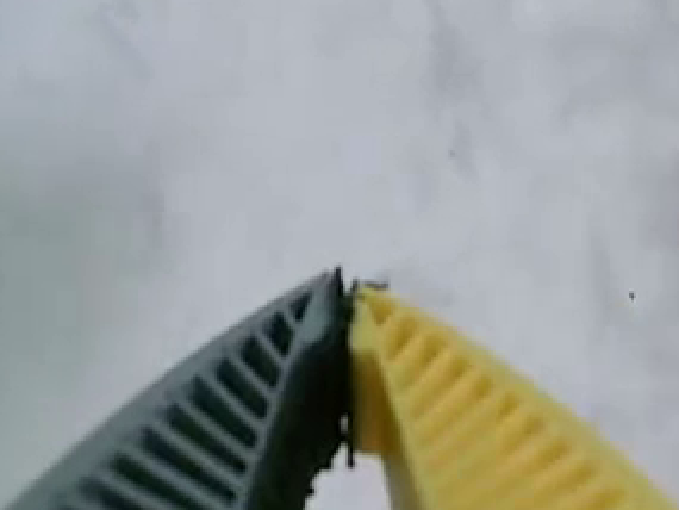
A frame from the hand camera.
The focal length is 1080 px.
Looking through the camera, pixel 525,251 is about 181 millimetres away.
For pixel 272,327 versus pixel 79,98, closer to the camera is pixel 272,327.
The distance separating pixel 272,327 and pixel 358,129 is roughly 65 millimetres.
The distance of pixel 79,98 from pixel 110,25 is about 13 millimetres.
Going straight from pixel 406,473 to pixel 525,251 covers 81 millimetres.
